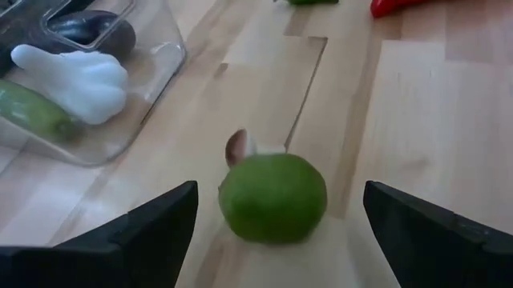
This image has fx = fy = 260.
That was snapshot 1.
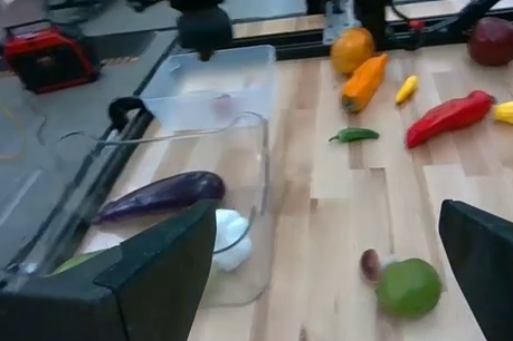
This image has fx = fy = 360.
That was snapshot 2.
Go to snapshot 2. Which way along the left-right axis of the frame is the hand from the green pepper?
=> Left.
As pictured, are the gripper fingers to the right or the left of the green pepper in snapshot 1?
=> Right.
